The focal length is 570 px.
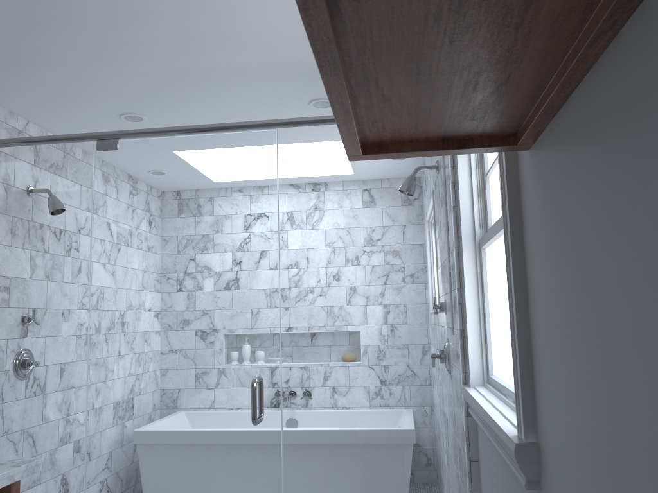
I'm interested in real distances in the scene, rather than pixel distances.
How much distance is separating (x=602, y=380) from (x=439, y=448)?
5.26m

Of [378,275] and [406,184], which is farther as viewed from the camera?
[378,275]

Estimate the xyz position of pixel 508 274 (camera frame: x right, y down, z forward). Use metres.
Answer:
(0.39, 0.06, 1.25)

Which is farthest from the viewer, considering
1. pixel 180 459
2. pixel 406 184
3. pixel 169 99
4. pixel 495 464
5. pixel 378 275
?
pixel 378 275

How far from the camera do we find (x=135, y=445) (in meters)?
5.59

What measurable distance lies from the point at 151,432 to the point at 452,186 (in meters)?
4.13

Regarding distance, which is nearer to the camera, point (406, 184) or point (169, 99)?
point (169, 99)

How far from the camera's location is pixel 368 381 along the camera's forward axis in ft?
20.4

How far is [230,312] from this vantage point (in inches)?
258

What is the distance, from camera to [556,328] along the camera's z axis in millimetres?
983

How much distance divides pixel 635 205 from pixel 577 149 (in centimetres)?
21

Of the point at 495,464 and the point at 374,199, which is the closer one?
the point at 495,464

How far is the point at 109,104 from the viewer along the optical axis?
300 cm

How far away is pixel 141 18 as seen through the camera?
7.13ft

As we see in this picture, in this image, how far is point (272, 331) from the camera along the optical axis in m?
6.42

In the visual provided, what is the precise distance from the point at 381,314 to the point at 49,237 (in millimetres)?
3711

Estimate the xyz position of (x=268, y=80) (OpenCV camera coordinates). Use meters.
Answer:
(-0.29, -0.80, 2.76)

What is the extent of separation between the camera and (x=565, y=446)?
3.15ft

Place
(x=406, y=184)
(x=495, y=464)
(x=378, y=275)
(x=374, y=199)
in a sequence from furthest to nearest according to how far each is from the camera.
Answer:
1. (x=374, y=199)
2. (x=378, y=275)
3. (x=406, y=184)
4. (x=495, y=464)

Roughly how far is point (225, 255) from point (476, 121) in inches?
243

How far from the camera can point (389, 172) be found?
24.8 feet

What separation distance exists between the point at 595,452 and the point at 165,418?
5.49m

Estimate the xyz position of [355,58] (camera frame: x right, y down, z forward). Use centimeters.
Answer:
(3, -25, 75)
